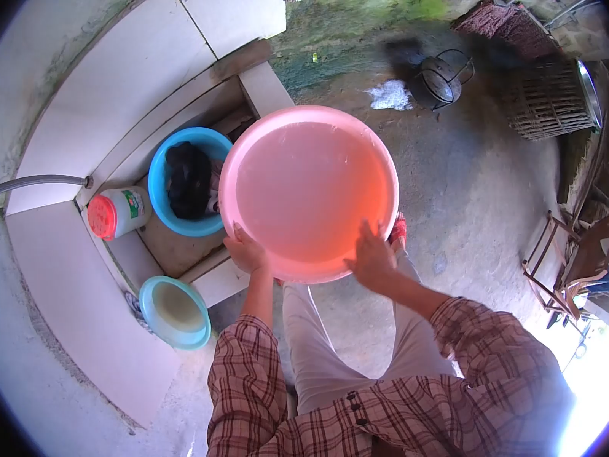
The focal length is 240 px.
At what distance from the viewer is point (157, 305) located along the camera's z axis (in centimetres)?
64.0

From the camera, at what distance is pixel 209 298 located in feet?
2.25

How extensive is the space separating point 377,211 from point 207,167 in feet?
1.85

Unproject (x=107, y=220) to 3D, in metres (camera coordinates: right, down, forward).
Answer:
(-0.638, -0.015, 0.556)

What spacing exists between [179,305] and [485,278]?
1.68 meters

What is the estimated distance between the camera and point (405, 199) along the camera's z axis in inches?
40.52

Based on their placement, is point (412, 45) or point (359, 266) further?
point (412, 45)

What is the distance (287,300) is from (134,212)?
0.67m

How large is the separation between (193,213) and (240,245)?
38.6cm

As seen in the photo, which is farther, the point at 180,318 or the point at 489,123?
the point at 489,123

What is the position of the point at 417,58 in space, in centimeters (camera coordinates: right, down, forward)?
(60.3, -90.0, 89.7)

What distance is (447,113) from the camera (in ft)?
3.18

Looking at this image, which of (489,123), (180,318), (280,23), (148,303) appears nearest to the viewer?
(280,23)

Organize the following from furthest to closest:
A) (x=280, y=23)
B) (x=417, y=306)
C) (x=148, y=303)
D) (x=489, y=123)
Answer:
1. (x=489, y=123)
2. (x=148, y=303)
3. (x=280, y=23)
4. (x=417, y=306)

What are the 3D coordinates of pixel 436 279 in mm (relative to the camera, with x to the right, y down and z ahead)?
(716, 290, 1117)

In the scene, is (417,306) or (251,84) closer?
(417,306)

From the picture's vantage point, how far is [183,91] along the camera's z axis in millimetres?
544

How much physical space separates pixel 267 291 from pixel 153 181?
1.882 ft

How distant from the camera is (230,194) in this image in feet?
1.62

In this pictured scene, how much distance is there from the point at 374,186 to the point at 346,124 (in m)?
0.16

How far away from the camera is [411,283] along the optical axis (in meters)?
0.42

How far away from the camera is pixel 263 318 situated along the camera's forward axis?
0.40 m

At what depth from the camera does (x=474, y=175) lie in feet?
3.32
